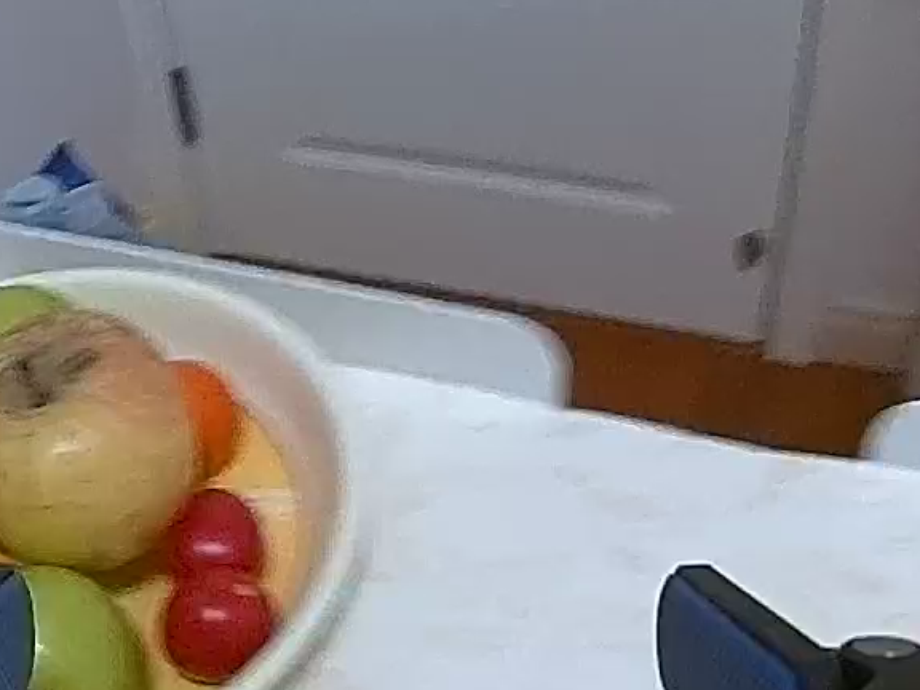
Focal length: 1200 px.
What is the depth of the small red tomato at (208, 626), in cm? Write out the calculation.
Physical span ≈ 3.0 cm
Opposite edges: (162, 626), (273, 626)
Span in the image = 273 − 162 = 111 px
Depth = focal length × physical span ÷ span in the image = 1200 × 3.0 ÷ 111 = 32.4 cm
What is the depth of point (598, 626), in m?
0.330
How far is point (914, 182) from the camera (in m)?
1.223
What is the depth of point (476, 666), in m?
0.324
